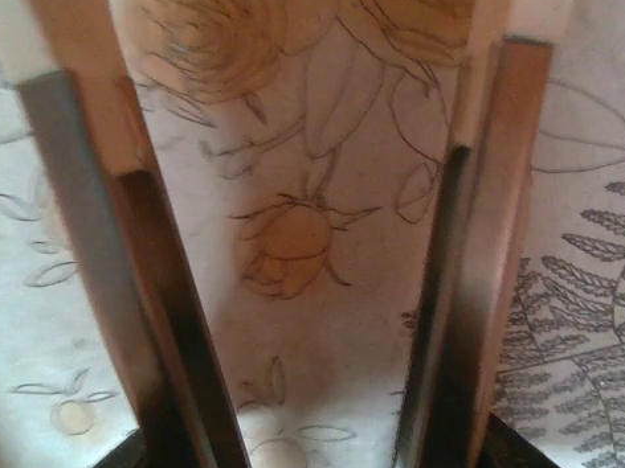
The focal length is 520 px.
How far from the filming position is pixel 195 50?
8.6 cm

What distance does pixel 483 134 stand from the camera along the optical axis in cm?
6.5

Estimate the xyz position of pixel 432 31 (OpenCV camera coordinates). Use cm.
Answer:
(1.9, -3.2, 8.2)

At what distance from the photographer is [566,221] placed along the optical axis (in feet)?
0.28

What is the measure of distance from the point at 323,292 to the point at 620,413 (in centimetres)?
5.8

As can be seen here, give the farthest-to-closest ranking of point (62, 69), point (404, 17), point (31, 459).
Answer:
point (31, 459) → point (404, 17) → point (62, 69)

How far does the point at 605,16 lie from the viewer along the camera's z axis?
0.08 metres

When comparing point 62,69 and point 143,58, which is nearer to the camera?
point 62,69

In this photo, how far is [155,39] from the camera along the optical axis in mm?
87

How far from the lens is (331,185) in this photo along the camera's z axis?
3.48 inches

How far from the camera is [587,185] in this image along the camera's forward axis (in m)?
0.08

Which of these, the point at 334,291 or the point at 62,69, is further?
the point at 334,291

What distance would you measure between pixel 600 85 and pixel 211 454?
8.1 centimetres

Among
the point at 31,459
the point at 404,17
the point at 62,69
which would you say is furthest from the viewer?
the point at 31,459

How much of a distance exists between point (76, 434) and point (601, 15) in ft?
0.40

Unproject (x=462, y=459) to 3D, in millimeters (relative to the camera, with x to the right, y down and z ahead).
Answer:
(21, 31, 69)

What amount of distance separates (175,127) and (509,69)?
0.177 feet

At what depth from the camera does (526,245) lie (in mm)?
87

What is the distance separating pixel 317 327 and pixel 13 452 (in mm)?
73

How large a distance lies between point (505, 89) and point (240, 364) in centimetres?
6.5

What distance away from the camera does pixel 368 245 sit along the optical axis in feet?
0.29

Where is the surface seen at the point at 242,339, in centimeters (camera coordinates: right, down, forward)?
(-1.3, 2.0, 9.6)
